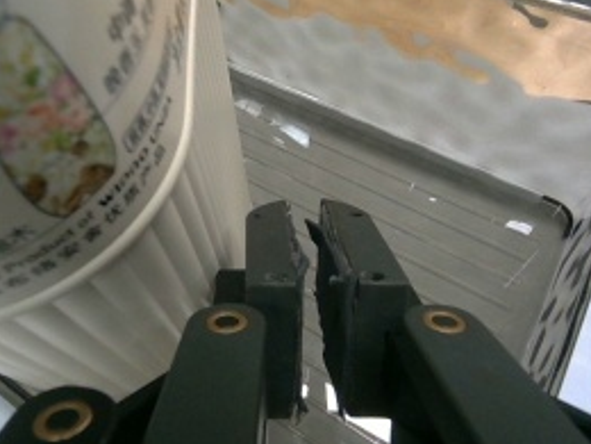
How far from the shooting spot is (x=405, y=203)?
19.3 centimetres

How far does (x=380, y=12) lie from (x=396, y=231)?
7.7cm

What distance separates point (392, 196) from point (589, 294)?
0.074m

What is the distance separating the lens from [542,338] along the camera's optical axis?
0.159 meters

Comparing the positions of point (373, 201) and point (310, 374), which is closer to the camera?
point (310, 374)

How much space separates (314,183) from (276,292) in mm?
124

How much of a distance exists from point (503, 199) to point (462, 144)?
2.6cm

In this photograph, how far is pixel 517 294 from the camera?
0.574ft

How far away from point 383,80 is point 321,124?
0.110ft

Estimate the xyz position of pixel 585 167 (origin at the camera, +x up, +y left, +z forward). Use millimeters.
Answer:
(18, -97, 172)

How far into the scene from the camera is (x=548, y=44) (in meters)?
0.147

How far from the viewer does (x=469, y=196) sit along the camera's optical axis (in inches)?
7.63

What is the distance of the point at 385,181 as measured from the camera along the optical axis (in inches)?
7.81

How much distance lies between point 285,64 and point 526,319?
13.5 cm

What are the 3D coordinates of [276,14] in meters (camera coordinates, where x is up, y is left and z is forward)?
(0.080, 0.008, 0.190)

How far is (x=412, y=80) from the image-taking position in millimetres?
183

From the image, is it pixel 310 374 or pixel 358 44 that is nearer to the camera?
pixel 310 374

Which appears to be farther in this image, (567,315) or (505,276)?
(505,276)

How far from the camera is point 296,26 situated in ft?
0.621

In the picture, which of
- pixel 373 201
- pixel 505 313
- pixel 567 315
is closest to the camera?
pixel 567 315

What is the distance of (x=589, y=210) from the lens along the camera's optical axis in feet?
0.579

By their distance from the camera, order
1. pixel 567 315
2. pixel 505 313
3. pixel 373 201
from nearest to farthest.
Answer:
1. pixel 567 315
2. pixel 505 313
3. pixel 373 201

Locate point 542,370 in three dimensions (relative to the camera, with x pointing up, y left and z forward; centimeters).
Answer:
(-4.2, -7.0, 14.6)
